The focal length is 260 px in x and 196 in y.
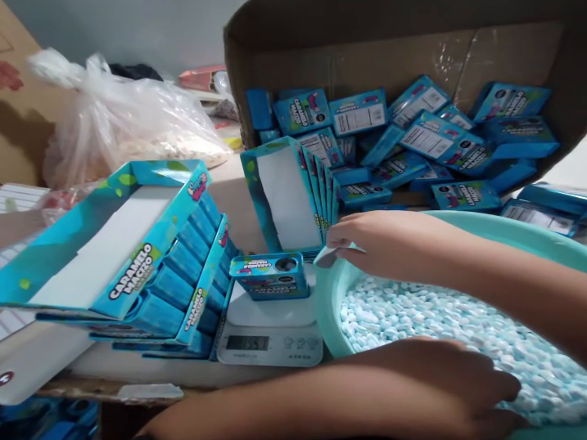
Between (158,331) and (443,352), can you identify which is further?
(158,331)

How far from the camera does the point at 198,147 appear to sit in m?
0.67

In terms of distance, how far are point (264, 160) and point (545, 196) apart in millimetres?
456

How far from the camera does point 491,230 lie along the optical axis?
1.043 ft

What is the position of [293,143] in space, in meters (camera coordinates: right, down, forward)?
(0.000, -0.136, 0.375)

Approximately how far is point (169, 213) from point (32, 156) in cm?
67.0

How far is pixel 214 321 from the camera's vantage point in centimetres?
31.9

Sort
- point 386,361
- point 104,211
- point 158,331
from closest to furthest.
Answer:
1. point 386,361
2. point 158,331
3. point 104,211

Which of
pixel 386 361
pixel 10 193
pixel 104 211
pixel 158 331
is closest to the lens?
pixel 386 361

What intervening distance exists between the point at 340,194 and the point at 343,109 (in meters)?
0.20

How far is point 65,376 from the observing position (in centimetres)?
31.3

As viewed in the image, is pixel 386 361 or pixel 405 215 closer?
pixel 386 361

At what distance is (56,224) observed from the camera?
8.85 inches

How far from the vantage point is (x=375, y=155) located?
0.50m

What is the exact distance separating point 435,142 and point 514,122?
118 mm

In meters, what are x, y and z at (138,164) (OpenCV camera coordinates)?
(-0.173, -0.080, 0.305)

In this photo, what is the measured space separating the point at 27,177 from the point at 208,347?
0.67 m

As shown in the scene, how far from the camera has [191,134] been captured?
67.0cm

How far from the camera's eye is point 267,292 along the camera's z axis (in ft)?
1.03

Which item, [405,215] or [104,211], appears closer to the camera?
[405,215]

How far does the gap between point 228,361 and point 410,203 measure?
45.0 centimetres

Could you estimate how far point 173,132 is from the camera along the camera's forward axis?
638mm

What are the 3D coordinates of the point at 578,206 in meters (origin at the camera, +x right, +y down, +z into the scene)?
(0.429, -0.026, 0.394)
